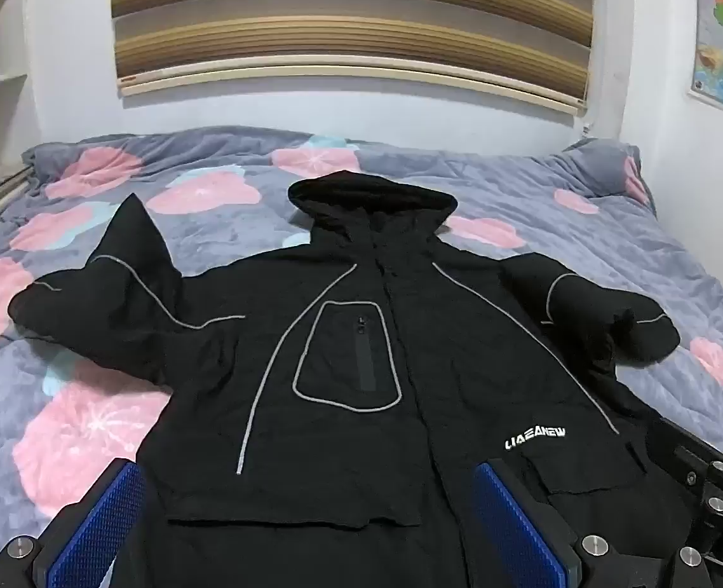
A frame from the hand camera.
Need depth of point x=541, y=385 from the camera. 39.7 cm or so.
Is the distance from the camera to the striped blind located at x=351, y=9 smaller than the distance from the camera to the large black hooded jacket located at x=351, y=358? no
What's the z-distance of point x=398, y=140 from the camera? 109.0 cm or so.
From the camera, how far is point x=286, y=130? Around 102.7 cm.
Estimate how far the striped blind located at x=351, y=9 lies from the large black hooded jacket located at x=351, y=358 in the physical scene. Best guess: 90.7 cm.
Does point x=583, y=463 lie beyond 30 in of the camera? no
